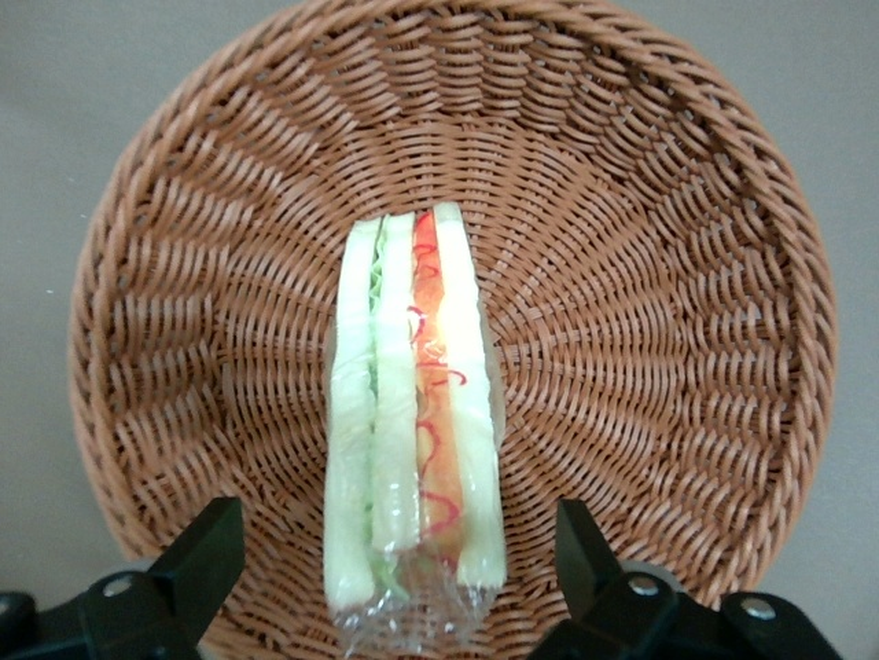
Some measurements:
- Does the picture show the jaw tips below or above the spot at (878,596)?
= above
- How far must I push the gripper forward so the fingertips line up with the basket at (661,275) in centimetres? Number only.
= 9.3
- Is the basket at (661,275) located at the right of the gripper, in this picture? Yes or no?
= yes
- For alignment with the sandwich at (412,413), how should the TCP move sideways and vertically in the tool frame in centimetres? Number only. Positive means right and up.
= (0.3, 3.3)
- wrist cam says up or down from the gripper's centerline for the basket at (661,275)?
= up
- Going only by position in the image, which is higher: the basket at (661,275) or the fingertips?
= the basket at (661,275)
